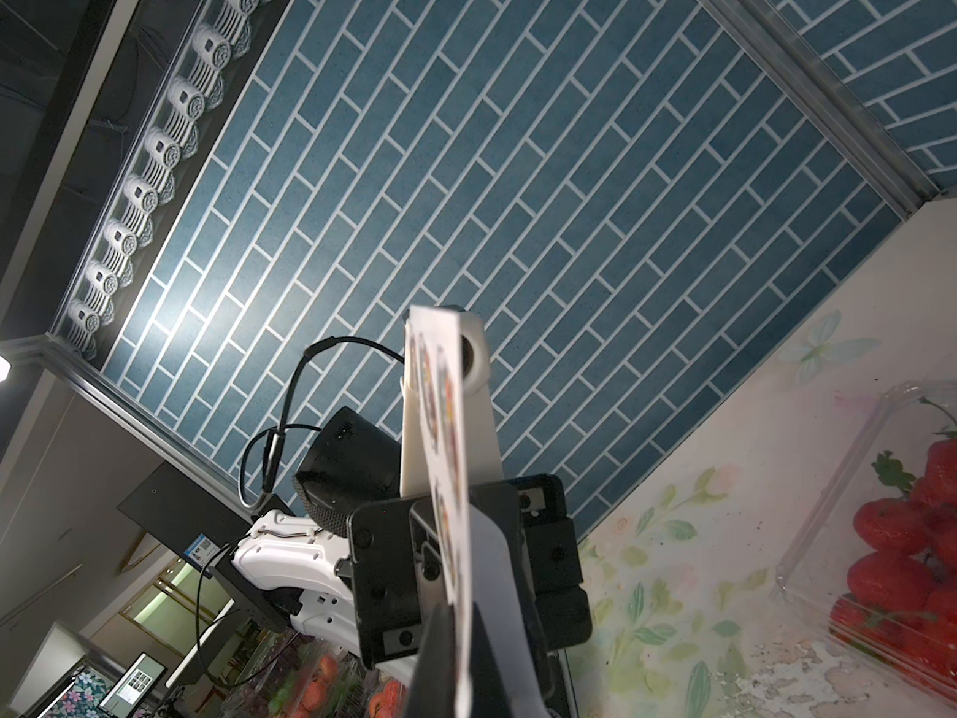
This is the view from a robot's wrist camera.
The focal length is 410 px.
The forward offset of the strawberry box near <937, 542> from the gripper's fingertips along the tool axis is 0.137 metres.
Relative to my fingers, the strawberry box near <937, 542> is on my right.
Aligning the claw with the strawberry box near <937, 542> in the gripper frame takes 0.318 metres right and 0.119 metres down.
